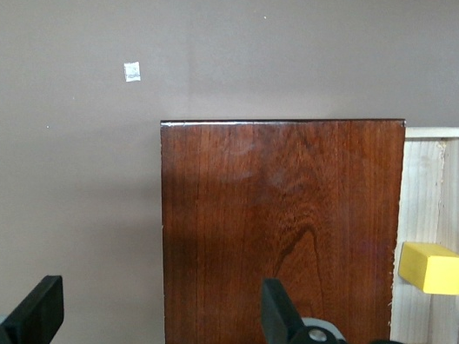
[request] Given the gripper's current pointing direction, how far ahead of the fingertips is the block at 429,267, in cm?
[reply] 23.9 centimetres
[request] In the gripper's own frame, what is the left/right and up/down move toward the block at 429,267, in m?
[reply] 0.311 metres right, 0.093 metres down
